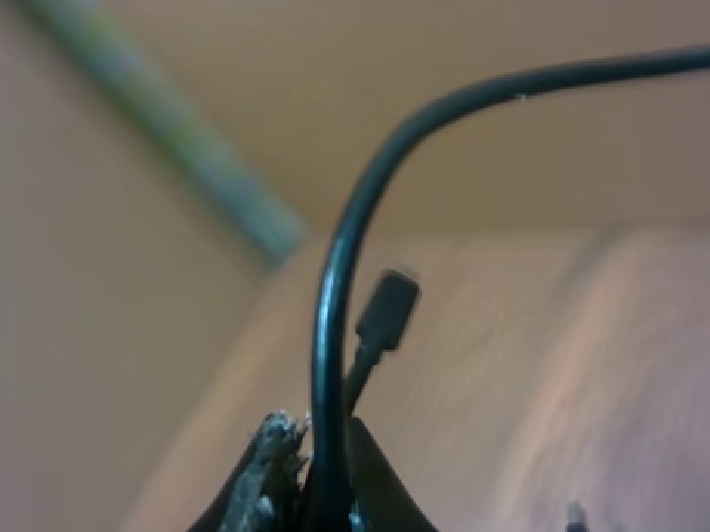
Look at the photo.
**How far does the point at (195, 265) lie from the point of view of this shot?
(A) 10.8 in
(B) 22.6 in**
(B) 22.6 in

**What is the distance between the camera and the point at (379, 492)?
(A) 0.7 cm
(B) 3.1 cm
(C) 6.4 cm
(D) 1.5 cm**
(C) 6.4 cm

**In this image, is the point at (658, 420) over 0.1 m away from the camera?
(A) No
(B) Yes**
(B) Yes

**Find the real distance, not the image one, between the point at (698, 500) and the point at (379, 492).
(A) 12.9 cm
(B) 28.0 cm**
(B) 28.0 cm

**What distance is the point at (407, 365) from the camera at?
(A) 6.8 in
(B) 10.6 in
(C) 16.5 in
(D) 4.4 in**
(C) 16.5 in

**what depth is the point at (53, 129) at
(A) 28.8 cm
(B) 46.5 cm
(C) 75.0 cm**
(B) 46.5 cm

